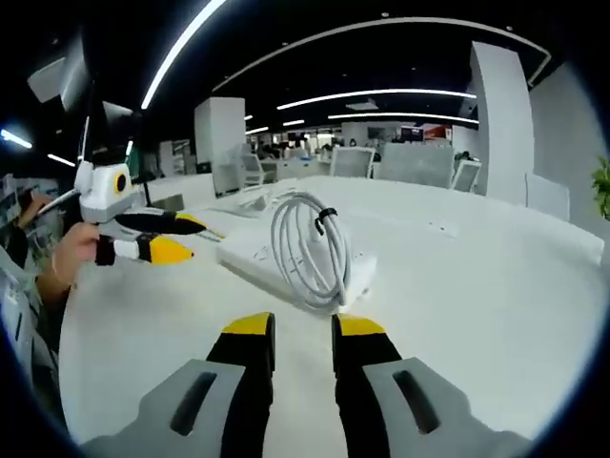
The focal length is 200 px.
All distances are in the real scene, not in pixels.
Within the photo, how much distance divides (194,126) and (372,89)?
14.657 ft

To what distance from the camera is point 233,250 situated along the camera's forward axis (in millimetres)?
255

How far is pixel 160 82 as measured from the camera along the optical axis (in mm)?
2256

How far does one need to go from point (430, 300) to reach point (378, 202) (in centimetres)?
39.8

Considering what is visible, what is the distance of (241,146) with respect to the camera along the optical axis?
13.053ft

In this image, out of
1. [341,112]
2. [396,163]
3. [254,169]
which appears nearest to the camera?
[396,163]

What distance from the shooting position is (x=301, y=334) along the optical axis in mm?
163

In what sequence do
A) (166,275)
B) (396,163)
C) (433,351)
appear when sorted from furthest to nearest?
(396,163), (166,275), (433,351)

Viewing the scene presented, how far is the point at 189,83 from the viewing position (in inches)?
111.10

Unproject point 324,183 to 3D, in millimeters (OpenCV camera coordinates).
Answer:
(90, -190, 835)

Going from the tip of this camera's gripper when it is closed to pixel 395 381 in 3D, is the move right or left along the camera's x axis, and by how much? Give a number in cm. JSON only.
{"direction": "right", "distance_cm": 2.1}

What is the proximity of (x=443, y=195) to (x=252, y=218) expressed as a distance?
2.248 ft

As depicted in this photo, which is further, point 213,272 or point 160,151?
point 160,151

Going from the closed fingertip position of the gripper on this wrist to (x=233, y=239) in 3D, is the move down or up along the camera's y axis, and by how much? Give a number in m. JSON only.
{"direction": "up", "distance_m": 0.040}

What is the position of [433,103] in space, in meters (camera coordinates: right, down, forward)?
(2.981, -2.874, 3.268)

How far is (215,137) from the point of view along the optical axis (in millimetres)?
4025

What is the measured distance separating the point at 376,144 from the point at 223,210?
504.0 centimetres

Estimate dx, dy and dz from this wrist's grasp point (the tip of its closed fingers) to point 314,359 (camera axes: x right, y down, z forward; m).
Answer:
(-0.003, 0.048, 0.009)

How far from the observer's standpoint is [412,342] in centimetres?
13.9

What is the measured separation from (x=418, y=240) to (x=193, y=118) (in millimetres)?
6157

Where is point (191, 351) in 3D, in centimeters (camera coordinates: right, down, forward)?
(-9.9, 10.9, 13.6)

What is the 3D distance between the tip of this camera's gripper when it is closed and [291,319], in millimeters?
65

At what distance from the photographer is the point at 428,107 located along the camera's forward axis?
3.432m

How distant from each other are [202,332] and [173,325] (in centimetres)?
3.7

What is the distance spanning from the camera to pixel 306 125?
4.915 meters

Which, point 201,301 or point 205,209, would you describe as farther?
point 205,209
